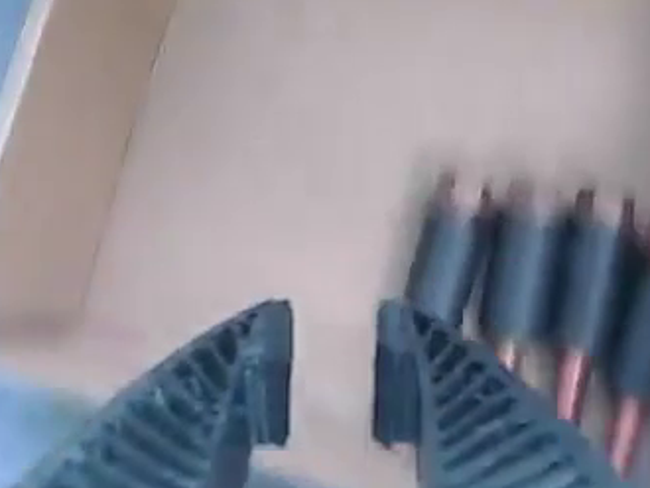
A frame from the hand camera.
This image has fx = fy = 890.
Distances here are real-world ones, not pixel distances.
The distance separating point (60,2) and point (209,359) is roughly 12.5 centimeters.
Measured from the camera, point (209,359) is 11.6 centimeters away.
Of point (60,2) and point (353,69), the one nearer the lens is point (60,2).
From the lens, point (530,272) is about 24.1 centimeters away.
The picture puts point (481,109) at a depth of 25.2 centimeters.
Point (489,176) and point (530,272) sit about 3.2 centimeters from each other.
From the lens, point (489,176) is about 25.4 centimeters away.
